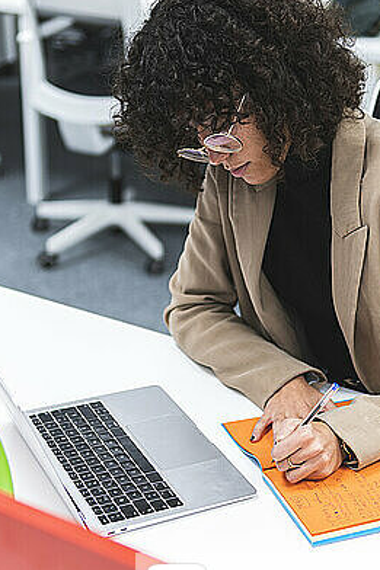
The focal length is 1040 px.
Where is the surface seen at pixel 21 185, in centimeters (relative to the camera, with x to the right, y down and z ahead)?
(-65, -38, 400)

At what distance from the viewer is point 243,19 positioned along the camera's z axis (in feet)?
3.97

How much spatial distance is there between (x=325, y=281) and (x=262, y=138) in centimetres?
26

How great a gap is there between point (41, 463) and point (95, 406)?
0.70 feet

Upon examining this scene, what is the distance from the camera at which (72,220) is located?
145 inches

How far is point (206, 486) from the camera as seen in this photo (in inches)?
44.8

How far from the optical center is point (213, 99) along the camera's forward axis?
119cm

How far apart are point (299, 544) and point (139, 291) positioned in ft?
7.01

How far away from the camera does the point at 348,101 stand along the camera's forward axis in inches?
52.2

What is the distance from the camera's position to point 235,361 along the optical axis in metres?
1.37

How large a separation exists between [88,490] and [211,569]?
0.18 m

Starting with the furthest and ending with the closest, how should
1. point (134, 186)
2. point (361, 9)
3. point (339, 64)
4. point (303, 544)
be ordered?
point (134, 186) > point (361, 9) > point (339, 64) > point (303, 544)

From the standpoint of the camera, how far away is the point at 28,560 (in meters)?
0.69

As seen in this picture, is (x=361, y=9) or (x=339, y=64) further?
(x=361, y=9)

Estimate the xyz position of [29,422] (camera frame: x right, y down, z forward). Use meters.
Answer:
(-0.18, 0.16, 1.17)

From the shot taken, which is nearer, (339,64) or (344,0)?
(339,64)

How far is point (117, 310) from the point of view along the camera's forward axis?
9.95 ft

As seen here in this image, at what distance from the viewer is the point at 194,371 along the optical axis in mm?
1401

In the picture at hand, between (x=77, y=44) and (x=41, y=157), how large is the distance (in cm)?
41

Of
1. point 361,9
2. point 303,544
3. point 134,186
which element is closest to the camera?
point 303,544

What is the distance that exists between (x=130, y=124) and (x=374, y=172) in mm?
311

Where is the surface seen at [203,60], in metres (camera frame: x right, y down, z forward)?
(0.01, -0.25, 1.18)

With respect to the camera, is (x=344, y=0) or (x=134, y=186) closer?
(x=344, y=0)
